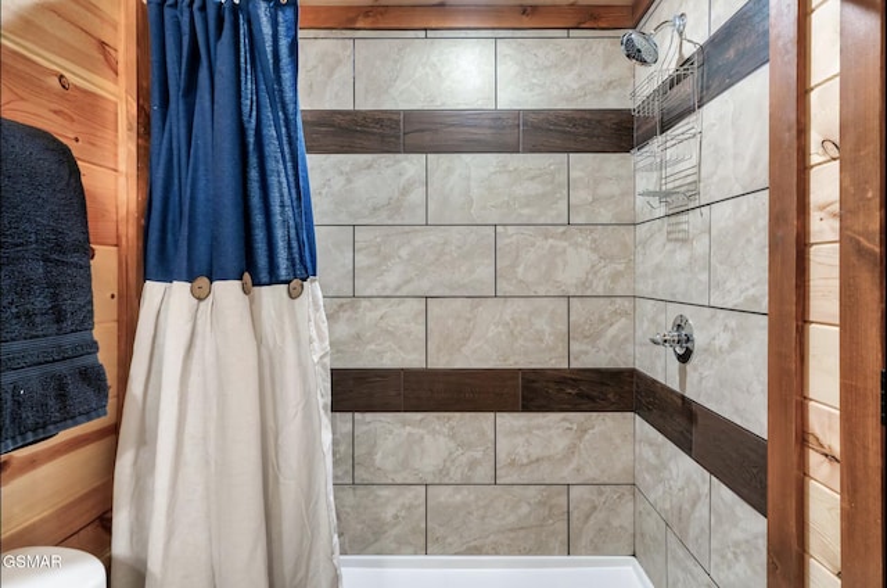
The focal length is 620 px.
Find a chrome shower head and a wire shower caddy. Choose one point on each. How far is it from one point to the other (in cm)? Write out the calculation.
Chrome shower head: pixel (646, 42), depth: about 207.6 cm
Wire shower caddy: pixel (668, 142), depth: about 218.1 cm
Offset across the image: about 32.9 cm
Depth offset = 218.1 - 207.6 = 10.5 cm
Total distance = sqrt(offset across the image^2 + depth offset^2) = sqrt(32.9^2 + 10.5^2) = 34.5 cm
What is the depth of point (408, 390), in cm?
254.8
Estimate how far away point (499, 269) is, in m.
2.545
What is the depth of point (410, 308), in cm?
254.8
